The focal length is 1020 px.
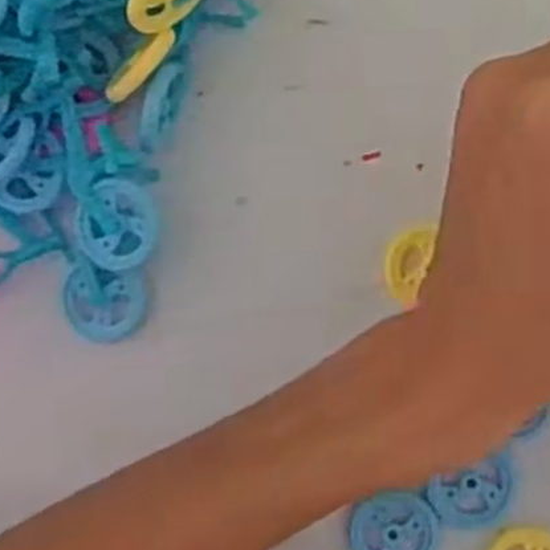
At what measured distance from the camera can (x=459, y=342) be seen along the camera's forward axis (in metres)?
0.26

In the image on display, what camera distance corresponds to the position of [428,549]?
336 millimetres

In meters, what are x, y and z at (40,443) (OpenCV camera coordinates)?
(-0.091, 0.066, 0.409)

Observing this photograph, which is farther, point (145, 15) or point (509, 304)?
point (145, 15)

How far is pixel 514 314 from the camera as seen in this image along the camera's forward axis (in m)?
0.25

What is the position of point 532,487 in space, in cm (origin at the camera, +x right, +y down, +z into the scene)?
(8.4, 6.9, 32.9)

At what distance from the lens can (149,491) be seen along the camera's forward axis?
31.5cm

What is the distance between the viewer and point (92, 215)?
332 millimetres

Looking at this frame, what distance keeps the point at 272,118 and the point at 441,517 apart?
0.477ft

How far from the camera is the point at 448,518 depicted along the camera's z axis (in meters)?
0.34

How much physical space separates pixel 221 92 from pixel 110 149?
47 millimetres

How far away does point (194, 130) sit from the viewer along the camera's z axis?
35.2cm

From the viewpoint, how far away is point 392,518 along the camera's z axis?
1.105 feet

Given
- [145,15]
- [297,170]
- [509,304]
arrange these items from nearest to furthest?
[509,304] → [145,15] → [297,170]

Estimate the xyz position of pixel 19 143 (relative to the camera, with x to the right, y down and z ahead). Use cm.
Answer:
(-8.2, -4.2, 33.6)

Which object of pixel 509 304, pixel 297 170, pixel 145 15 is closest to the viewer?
pixel 509 304

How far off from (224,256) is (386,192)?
0.209ft

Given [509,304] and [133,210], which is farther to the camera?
[133,210]

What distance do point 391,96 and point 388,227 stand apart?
44 mm

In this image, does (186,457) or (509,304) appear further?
(186,457)

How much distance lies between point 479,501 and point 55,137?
0.600 feet

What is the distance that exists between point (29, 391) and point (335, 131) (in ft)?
0.53

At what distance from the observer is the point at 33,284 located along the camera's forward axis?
0.40 m
